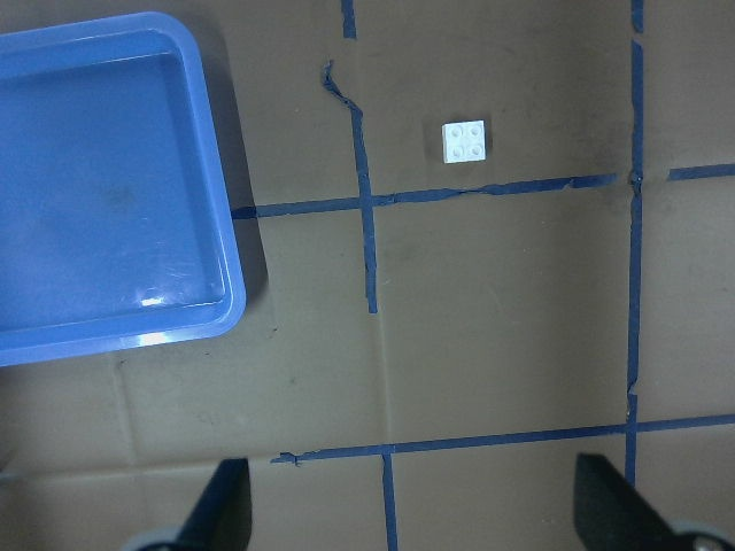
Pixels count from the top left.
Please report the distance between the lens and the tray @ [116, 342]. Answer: 0.467 m.
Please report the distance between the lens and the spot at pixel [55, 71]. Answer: 0.444 m.
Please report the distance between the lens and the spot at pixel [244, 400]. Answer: 0.509 m.
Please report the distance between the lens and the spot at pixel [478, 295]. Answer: 0.488 m.
